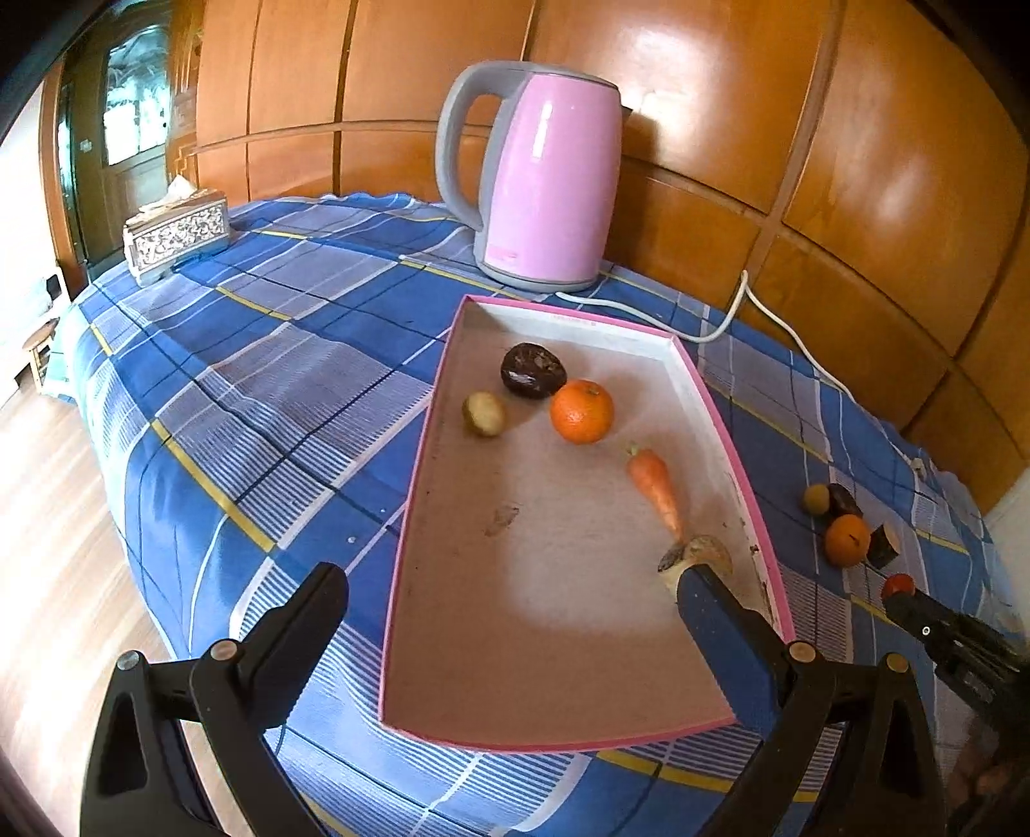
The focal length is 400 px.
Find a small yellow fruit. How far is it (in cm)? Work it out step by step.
Location: (484, 411)
Opposite edges: (484, 391), (484, 436)
Size in pixels = 436 - 391 = 45 px
Real size ~ 2.5 cm
Distance = focal length * real size / size in pixels = 400 * 2.5 / 45 = 22.2 cm
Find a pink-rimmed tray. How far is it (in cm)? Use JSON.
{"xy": [534, 629], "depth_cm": 16.2}
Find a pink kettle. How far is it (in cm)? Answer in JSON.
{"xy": [548, 178], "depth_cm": 30.1}
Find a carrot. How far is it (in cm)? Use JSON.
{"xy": [649, 472], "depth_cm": 21.5}
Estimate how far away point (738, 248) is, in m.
0.41
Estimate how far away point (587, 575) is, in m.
0.18
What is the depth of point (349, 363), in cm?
26.7
